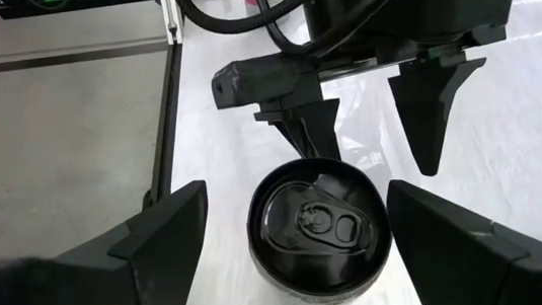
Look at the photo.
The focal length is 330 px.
Q1. What's the range from the camera to the surface at <209, 110> in inches? Format: JSON
A1. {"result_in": 14}

Q2. Which is nearer in depth, the surface at <35, 134> or the surface at <493, 275>? Format: JSON
A2. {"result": "surface at <493, 275>"}

Q3. Checking: how far is the surface at <319, 234> from the surface at <35, 134> in inches? Format: JSON
A3. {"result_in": 68}

Q4. Please report the distance between the lens and the surface at <75, 110>. I need it in inches. Format: JSON
A4. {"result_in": 60}

Q5. For my depth test, please say which of the surface at <319, 234> and the surface at <317, 59> is the farther object. Format: JSON
A5. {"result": "surface at <317, 59>"}

